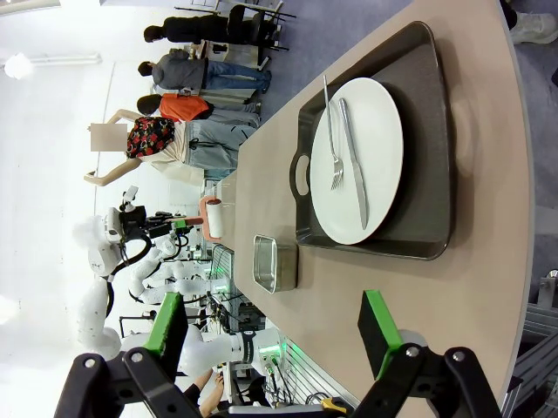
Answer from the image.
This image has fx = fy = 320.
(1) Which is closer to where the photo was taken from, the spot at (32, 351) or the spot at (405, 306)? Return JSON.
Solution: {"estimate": "spot at (405, 306)"}
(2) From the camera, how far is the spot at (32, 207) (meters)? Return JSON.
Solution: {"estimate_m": 3.97}
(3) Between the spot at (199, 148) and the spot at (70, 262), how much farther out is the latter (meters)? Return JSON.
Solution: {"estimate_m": 2.36}
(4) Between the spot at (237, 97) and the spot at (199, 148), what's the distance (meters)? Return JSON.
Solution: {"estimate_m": 2.91}
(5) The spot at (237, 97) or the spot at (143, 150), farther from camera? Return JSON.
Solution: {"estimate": "spot at (237, 97)"}
